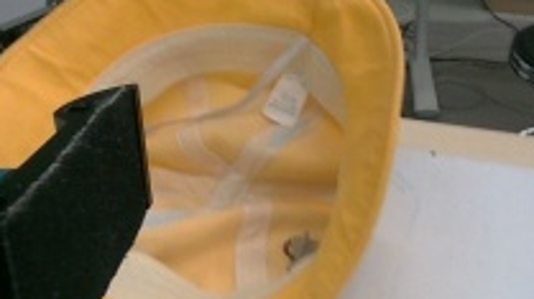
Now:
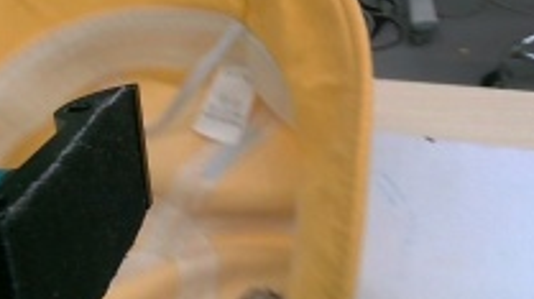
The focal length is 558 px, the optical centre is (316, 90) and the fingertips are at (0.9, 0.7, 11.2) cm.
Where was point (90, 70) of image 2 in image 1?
[185, 68]
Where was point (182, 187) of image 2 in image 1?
[251, 152]
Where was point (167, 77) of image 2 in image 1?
[238, 80]
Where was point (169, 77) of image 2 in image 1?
[241, 79]
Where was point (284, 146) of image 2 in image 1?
[328, 132]
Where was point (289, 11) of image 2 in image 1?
[347, 25]
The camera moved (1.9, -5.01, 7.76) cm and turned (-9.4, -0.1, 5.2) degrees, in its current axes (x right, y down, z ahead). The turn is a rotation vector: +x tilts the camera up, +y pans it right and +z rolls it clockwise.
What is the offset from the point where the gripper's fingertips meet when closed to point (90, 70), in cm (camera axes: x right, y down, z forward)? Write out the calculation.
Match in image 1: (185, 68)
Lens distortion: small
Corrected for the turn = (185, 68) rotated by (9.4, 0.1, -5.2) degrees = (178, -13)
Parallax in x = 178 - 90 = 88 px
Pixels from centre = 178 - 316 = -138 px
Depth = (focal length * move right - pixels from centre * move ahead) / parallax = (558 * 1.9 - (-138) * 7.76) / 88 = (1060.2 - (-1070.88)) / 88 = 2131.08 / 88 = 24.2 cm
Right of the camera = (x - centre x) * depth / focal length = (90 - 316) * 24.2 / 558 = -9.8 cm
Down from the camera = (y - centre y) * depth / focal length = (70 - 90) * 24.2 / 558 = -0.9 cm
From the fingertips = (right, down, depth) - fingertips = (-9.8, -0.9, 24.2) - (0.9, 0.7, 11.2) = (-10.7, -1.6, 13.0) cm
Is that point where the fingertips would close? no
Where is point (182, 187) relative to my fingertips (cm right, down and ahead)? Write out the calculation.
Match in image 1: (251, 152)
Lens distortion: small
Corrected for the turn = (251, 152) rotated by (9.4, 0.1, -5.2) degrees = (254, 66)
Parallax in y = 66 - 187 = -121 px
Pixels from centre = 66 - 90 = -24 px
Depth = (focal length * move down - pixels from centre * move ahead) / parallax = (558 * (-5.01) - (-24) * 7.76) / (-121) = (-2795.58 - (-186.24)) / (-121) = -2609.34 / (-121) = 21.6 cm
Right of the camera = (x - centre x) * depth / focal length = (182 - 316) * 21.6 / 558 = -5.2 cm
Down from the camera = (y - centre y) * depth / focal length = (187 - 90) * 21.6 / 558 = 3.8 cm
From the fingertips = (right, down, depth) - fingertips = (-5.2, 3.8, 21.6) - (0.9, 0.7, 11.2) = (-6.1, 3.1, 10.4) cm
Is that point where the fingertips would close? no
